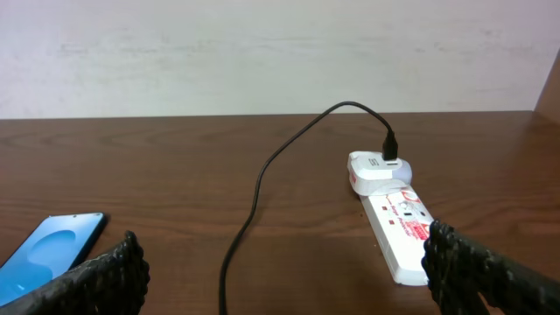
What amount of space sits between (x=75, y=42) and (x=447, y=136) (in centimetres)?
73.5

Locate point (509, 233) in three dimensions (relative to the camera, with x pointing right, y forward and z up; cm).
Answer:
(26.5, 32.1, -8.8)

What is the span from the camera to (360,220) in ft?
1.118

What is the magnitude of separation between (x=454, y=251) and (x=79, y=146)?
602 mm

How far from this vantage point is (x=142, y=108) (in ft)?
2.041

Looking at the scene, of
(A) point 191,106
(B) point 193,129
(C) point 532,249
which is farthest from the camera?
(A) point 191,106

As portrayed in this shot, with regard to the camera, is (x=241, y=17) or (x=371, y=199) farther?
(x=241, y=17)

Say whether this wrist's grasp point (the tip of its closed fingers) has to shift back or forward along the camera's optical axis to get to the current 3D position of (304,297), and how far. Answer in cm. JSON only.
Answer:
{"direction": "forward", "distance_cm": 16.3}

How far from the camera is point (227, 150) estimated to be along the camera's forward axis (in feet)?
1.614

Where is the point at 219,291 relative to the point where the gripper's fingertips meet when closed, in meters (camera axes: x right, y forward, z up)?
(-0.054, 0.168, -0.091)

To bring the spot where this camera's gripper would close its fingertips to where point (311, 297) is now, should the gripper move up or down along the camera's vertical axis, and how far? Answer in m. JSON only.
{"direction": "down", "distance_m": 0.094}

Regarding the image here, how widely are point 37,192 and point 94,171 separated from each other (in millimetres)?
74

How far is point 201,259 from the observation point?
0.296 m

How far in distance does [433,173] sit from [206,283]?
13.81 inches

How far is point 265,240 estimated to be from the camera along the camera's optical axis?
31.8cm

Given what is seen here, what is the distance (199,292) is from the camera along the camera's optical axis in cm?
26.4

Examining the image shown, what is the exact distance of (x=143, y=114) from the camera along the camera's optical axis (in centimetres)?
62.8

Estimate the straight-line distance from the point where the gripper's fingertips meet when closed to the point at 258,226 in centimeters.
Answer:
24.8

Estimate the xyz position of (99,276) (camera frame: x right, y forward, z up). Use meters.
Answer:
(-0.049, 0.077, -0.033)

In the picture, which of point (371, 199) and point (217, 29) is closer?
point (371, 199)

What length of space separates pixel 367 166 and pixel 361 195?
36mm

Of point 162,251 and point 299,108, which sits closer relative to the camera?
point 162,251

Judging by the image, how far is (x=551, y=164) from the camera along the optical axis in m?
0.439

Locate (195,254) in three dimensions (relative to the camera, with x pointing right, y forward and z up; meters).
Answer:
(-0.088, 0.303, -0.105)

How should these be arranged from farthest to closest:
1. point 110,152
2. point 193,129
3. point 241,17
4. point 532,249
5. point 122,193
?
point 193,129 → point 241,17 → point 110,152 → point 122,193 → point 532,249

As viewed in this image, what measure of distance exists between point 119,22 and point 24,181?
322mm

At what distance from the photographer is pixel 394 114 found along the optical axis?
2.021ft
